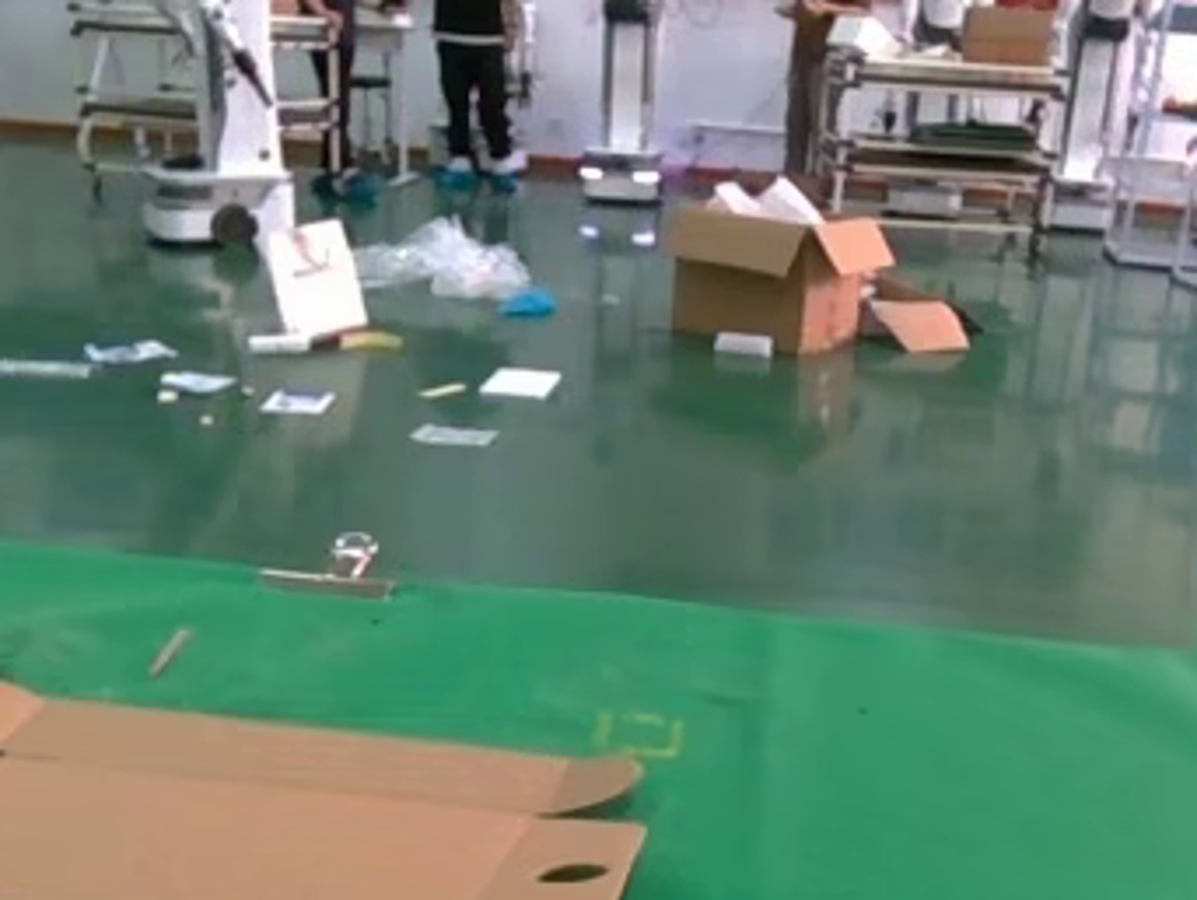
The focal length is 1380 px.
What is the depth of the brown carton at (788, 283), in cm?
427.4
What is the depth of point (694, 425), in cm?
356.5
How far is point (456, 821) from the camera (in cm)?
53.9
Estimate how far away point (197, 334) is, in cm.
398.0
